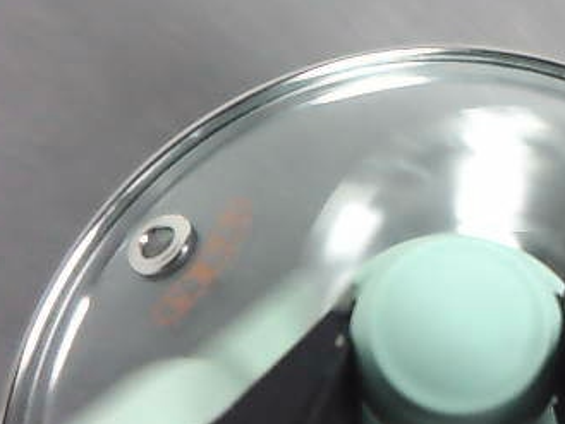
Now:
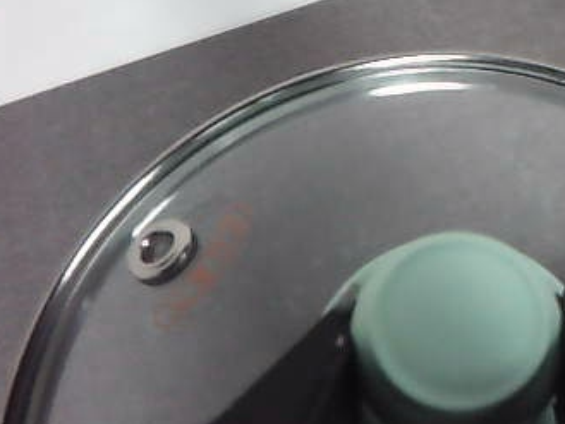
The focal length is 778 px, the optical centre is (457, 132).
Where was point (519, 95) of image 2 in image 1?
moved
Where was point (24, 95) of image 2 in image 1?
out of view
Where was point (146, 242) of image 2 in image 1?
moved
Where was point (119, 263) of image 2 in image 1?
moved
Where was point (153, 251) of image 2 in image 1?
moved
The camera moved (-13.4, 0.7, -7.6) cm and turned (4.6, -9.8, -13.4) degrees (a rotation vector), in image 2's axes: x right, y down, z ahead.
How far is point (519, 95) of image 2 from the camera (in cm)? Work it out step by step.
Same point in image 1: it moved, so can't triangulate
Depth ~ 18.4 cm
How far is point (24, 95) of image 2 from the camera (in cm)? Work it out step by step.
Same point in image 1: out of view, so can't triangulate
Depth ~ 55.6 cm
